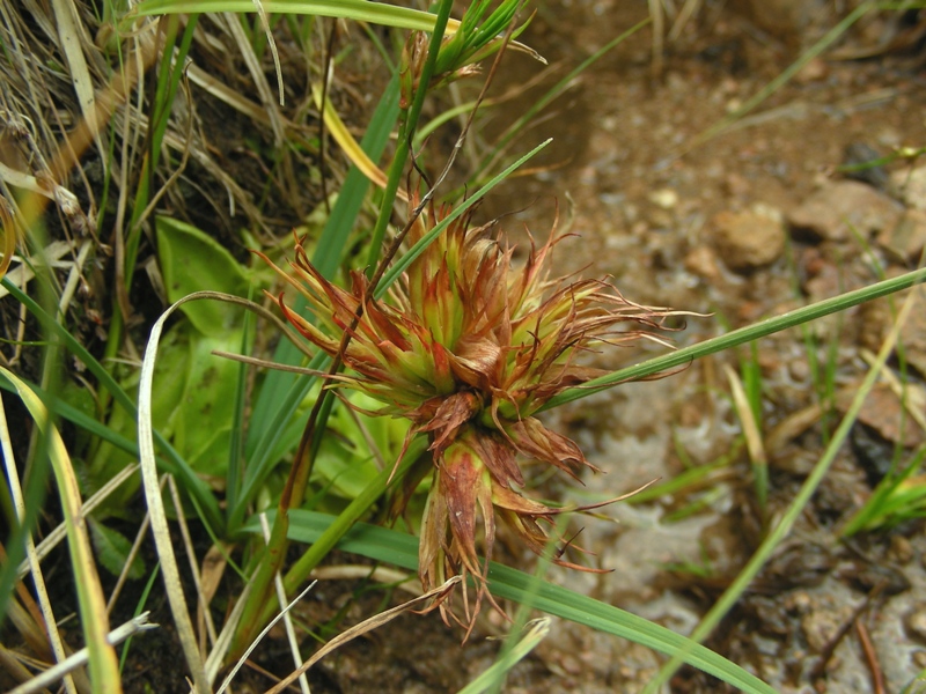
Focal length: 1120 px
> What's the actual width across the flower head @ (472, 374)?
~5.2 cm
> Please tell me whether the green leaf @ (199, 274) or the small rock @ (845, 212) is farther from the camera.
the small rock
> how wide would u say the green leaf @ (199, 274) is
~1.2 cm
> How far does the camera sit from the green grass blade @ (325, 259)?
~17.3 cm
